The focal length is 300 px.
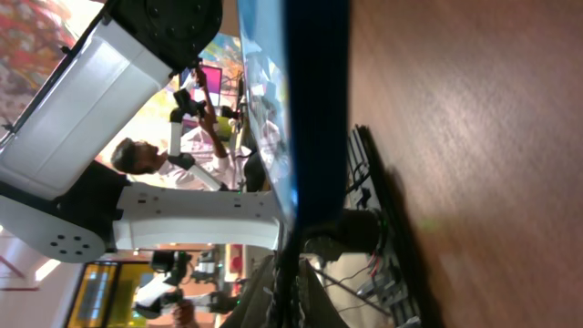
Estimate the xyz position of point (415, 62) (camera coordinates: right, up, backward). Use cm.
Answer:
(18.3, 14.6, -42.4)

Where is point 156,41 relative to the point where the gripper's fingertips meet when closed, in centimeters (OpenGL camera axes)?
(-9.4, 12.1, -11.3)

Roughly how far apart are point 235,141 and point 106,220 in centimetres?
200.2

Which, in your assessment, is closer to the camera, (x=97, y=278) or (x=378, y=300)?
(x=378, y=300)

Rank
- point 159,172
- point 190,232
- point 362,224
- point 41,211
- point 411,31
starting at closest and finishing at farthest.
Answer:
point 41,211, point 190,232, point 362,224, point 411,31, point 159,172

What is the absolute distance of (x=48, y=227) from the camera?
27.9cm

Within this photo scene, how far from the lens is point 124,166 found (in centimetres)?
164.1

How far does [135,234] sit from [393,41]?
46.5 cm

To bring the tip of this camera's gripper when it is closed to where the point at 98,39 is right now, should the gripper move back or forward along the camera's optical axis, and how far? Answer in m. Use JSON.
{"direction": "forward", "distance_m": 0.111}

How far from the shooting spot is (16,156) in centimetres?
24.7

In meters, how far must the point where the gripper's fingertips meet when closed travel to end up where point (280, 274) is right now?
0.02

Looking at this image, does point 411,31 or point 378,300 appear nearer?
point 378,300

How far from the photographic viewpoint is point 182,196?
345 mm

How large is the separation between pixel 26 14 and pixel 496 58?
2.96m

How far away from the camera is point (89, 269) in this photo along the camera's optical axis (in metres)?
3.87

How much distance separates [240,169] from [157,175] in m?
0.53

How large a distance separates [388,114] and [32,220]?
468 mm

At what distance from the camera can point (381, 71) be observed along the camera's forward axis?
508 mm

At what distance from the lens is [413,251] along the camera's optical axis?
1.286ft

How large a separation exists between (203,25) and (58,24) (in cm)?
276.6

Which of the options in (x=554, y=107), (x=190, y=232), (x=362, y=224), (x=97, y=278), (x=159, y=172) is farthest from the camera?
(x=97, y=278)

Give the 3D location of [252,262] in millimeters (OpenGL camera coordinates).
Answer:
(-171, -472, -1405)

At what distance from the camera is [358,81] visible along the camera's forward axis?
23.03 inches

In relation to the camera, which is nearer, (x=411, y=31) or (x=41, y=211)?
(x=41, y=211)

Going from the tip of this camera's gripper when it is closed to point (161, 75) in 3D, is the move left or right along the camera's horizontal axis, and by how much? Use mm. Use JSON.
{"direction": "left", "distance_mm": 97}

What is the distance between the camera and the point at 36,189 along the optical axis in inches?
10.49

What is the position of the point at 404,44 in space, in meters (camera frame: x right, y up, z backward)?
(0.178, 0.184, -0.454)
